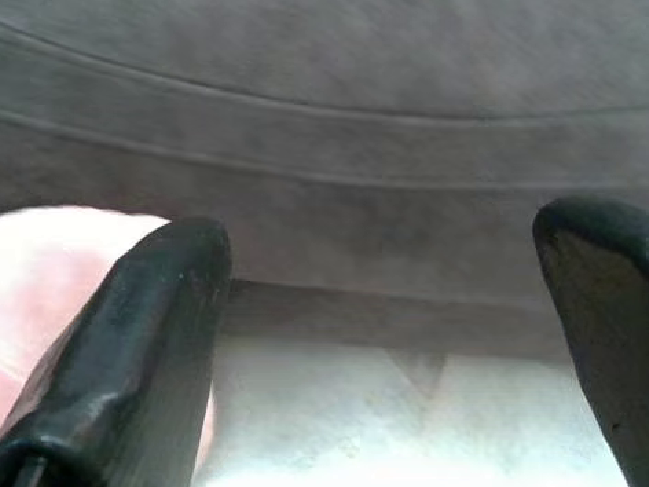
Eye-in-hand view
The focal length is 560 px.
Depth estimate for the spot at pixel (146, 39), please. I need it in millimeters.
245 mm
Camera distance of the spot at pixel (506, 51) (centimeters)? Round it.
28 cm
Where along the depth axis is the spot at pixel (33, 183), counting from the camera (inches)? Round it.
11 in
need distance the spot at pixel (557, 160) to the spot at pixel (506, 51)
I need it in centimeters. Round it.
6 cm
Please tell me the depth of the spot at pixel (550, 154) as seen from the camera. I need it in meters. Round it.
0.29 m
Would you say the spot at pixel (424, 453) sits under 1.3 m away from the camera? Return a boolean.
true
